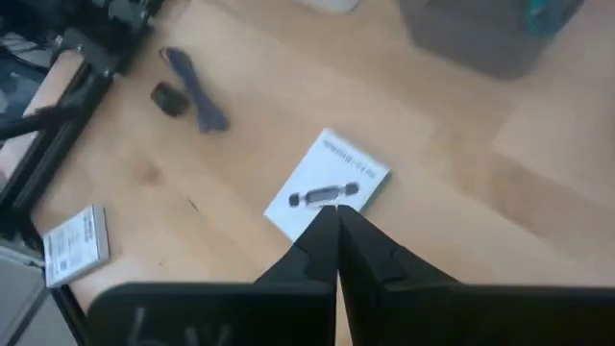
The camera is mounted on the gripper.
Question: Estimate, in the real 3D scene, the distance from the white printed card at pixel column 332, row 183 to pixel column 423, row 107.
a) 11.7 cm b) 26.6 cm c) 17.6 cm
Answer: a) 11.7 cm

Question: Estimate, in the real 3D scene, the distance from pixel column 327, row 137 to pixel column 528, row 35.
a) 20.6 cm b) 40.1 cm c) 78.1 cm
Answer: a) 20.6 cm

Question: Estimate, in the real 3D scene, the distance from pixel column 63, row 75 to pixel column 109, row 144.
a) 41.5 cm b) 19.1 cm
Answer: b) 19.1 cm

